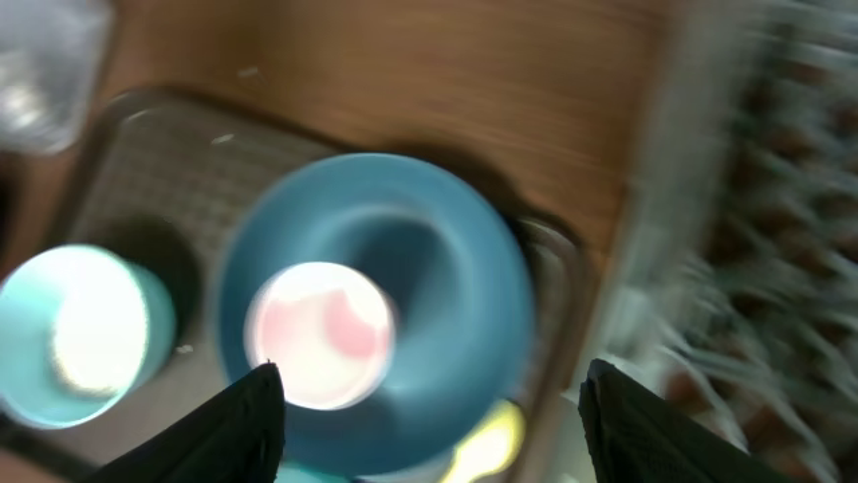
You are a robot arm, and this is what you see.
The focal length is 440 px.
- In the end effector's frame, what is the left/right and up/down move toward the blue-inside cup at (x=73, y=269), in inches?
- left by 10.0 in / down by 3.0 in
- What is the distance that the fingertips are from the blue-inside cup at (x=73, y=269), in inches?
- 13.0 in
